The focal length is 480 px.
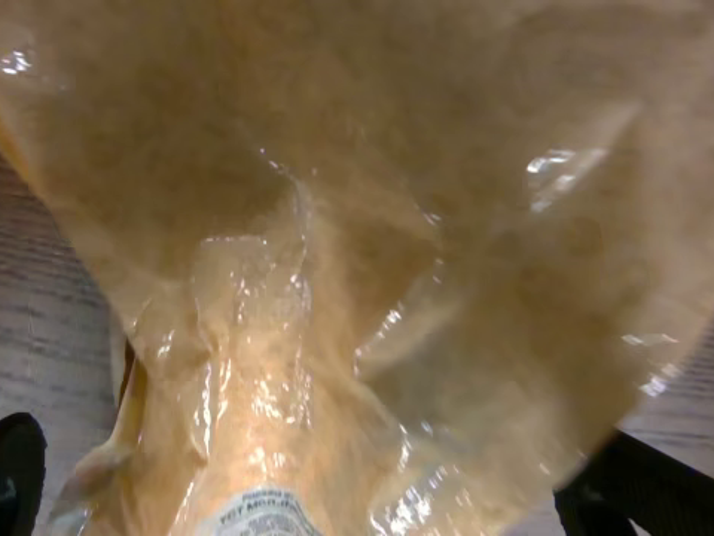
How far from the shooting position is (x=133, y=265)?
0.106 m

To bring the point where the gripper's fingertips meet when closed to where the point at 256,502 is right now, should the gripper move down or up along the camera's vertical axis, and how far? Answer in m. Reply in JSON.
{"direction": "down", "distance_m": 0.019}

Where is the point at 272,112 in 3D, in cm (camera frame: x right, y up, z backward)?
(-1.7, 3.2, -9.9)

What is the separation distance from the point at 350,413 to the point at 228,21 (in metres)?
0.089

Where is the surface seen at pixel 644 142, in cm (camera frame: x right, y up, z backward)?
(6.4, 2.8, -11.3)

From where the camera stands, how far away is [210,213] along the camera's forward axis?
0.105 m

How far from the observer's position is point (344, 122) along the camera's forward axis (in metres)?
0.101

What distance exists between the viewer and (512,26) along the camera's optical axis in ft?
0.316

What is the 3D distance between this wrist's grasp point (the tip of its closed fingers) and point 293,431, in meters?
0.018

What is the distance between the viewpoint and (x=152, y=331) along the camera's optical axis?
0.109 m

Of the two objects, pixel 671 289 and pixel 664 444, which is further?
pixel 664 444

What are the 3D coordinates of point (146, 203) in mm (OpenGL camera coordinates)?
(-46, 14, -102)

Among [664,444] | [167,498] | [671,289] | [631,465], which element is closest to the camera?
[631,465]

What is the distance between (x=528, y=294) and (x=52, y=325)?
11.8 centimetres

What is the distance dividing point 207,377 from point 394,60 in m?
0.079

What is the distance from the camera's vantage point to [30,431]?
7.6 cm

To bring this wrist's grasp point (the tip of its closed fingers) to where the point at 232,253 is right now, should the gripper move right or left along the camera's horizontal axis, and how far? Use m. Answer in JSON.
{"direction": "left", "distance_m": 0.019}

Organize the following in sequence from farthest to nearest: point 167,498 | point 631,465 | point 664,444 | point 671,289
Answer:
1. point 664,444
2. point 671,289
3. point 167,498
4. point 631,465

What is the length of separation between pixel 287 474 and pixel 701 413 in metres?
0.128

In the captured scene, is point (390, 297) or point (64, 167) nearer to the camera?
point (64, 167)

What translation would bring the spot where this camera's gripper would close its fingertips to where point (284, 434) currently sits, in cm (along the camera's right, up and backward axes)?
(-0.8, -0.4, -1.6)

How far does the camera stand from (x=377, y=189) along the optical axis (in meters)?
0.107

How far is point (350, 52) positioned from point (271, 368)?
69mm

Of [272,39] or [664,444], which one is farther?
[664,444]

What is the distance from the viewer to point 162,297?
0.354 feet

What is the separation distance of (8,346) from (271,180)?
0.079 metres

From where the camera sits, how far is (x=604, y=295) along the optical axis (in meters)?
0.125
